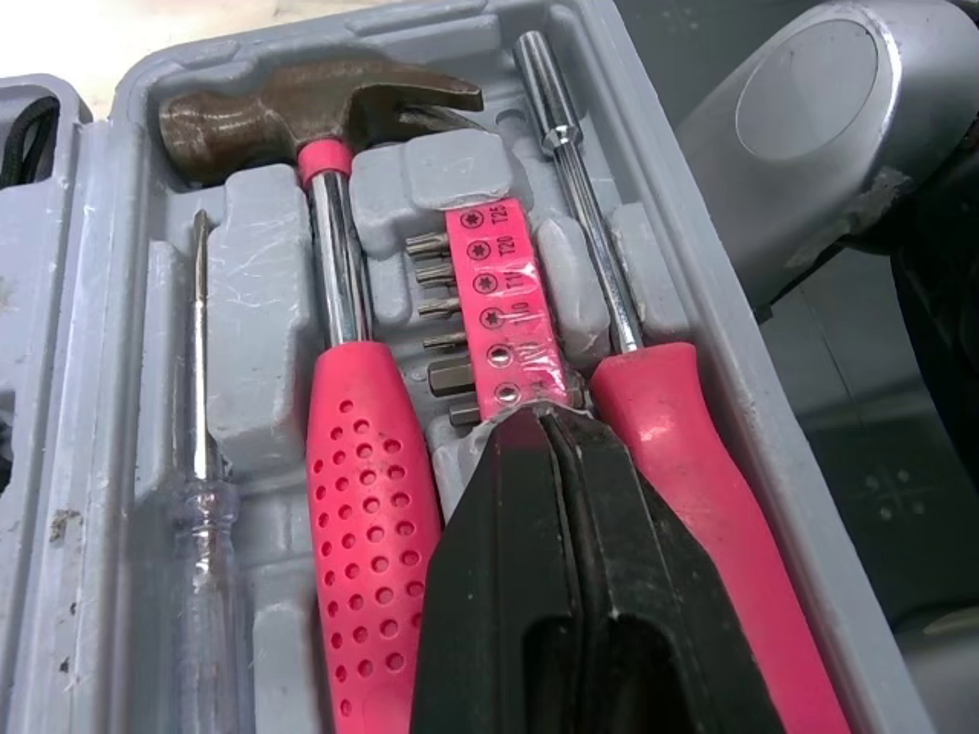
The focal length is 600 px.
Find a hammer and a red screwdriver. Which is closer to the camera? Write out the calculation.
Hammer: at (314, 113), depth: about 13.5 cm
Red screwdriver: at (647, 393), depth: about 10.6 cm
Compare the depths: 10.6 < 13.5
Closer to the camera: red screwdriver
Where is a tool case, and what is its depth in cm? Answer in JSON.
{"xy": [94, 236], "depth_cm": 12.1}
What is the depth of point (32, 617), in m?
0.092
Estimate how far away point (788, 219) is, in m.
0.257
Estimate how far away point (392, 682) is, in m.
0.090
